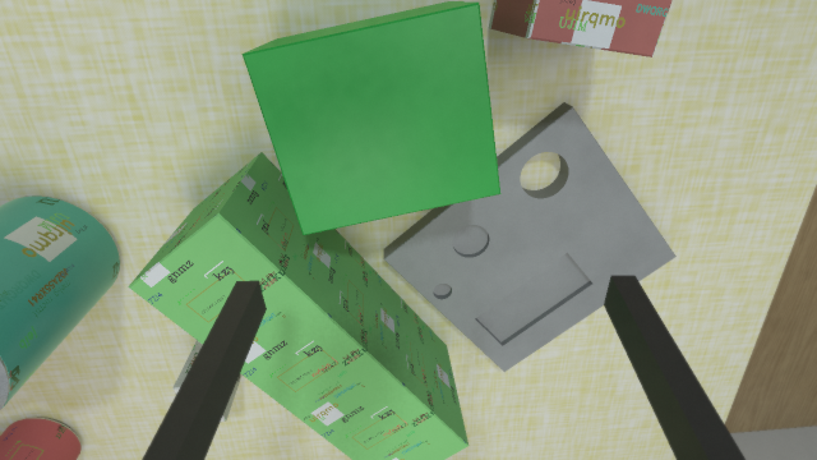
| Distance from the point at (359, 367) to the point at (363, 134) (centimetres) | 11.7 |
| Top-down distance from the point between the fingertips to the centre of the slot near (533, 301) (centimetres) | 14.4 |
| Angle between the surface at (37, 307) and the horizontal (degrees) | 90 |
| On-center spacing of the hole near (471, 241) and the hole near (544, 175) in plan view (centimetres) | 6.0 |
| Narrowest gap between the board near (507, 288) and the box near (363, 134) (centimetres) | 1.6 |
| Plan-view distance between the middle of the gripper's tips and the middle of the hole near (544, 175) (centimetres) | 8.8 |
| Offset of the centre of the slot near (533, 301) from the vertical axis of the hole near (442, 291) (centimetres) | 6.4 |
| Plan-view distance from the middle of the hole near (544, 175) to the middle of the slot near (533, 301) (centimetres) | 9.1 |
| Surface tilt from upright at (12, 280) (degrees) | 0 |
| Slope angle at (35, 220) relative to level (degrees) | 90 |
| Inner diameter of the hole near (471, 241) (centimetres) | 2.3 |
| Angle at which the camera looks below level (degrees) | 63 |
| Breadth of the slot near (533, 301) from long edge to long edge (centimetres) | 3.3 |
